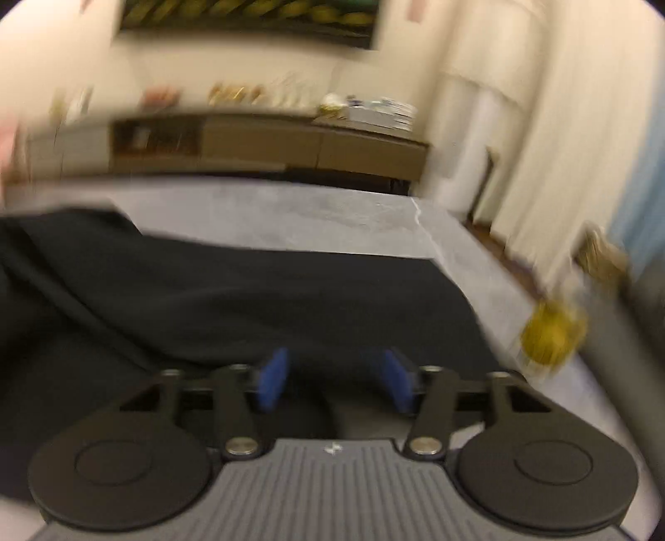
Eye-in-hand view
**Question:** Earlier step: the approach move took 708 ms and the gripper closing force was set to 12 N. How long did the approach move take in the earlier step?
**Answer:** 708 ms

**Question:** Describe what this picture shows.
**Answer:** A two-fingered gripper is held over a black cloth spread on a pale grey surface, with a low cabinet, a wall-mounted screen and light curtains in the background.

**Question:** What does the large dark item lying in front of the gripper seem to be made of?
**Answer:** Soft fabric

**Question:** Determine whether the spot near 311,216 is positioned at a distance of less than 80 cm from the camera. Answer yes or no.
**Answer:** Yes.

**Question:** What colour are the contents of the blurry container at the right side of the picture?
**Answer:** They are yellow.

**Question:** Depth estimate for pixel 183,46, please.
**Answer:** 125.6 cm.

**Question:** Looking at this photo, is pixel 98,119 farther from the camera than pixel 378,116? Answer yes or no.
**Answer:** No.

